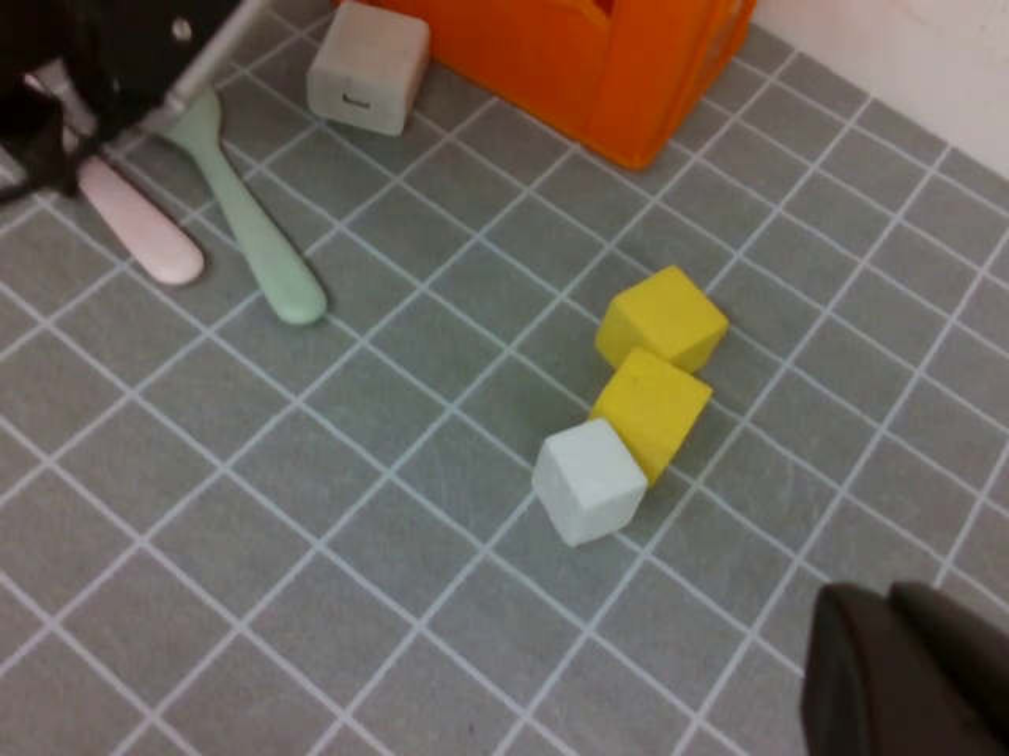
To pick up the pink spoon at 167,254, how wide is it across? 21 millimetres
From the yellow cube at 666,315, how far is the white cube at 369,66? 190 millimetres
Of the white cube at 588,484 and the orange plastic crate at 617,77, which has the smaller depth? The white cube
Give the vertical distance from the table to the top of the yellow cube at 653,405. 38 millimetres
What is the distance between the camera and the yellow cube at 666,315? 394 millimetres
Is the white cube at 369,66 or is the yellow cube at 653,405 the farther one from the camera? The white cube
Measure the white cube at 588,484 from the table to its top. 40 millimetres
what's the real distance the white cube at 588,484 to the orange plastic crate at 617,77 210 millimetres
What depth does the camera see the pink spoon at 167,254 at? 409 millimetres
